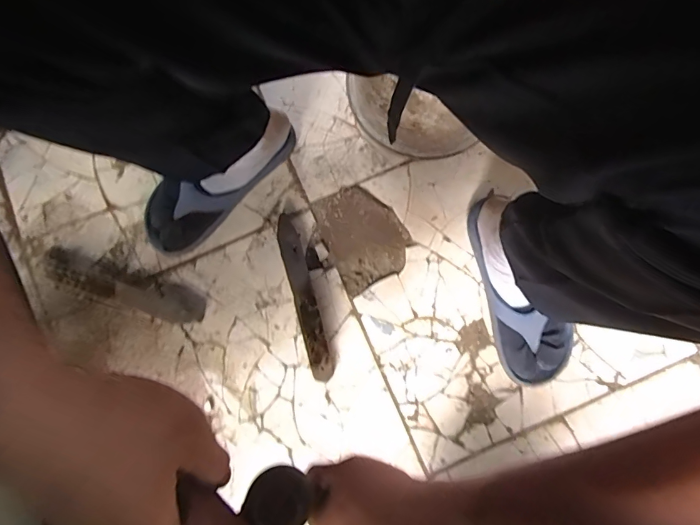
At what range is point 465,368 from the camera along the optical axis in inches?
23.08

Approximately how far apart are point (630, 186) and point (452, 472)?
0.470 meters

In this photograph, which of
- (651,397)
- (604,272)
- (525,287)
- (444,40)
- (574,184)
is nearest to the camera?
(574,184)

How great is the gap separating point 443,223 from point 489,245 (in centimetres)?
10.7

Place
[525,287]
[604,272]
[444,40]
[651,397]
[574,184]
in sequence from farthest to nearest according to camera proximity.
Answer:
1. [651,397]
2. [525,287]
3. [444,40]
4. [604,272]
5. [574,184]

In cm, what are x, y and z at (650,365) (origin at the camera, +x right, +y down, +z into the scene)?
(40.6, 13.9, 57.0)

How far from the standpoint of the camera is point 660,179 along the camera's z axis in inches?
7.77

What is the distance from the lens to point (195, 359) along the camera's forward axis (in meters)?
0.590

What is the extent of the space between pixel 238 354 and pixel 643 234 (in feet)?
1.644

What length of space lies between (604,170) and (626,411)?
0.481 meters

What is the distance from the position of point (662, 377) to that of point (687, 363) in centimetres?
3.8

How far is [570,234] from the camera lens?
0.991 feet

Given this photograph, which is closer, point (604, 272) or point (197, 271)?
point (604, 272)

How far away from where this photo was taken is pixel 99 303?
596 millimetres

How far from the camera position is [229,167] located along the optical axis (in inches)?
19.80

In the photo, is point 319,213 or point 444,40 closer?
point 444,40

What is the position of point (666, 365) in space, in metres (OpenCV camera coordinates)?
(0.425, 0.138, 0.568)

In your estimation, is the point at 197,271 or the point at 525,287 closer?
the point at 525,287

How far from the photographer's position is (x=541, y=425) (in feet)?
1.863

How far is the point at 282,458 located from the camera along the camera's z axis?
56.5cm

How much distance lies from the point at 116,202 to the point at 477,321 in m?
0.546

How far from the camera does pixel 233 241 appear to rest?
0.611 m

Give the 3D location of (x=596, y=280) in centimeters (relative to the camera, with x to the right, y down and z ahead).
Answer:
(17.1, 1.3, 29.3)
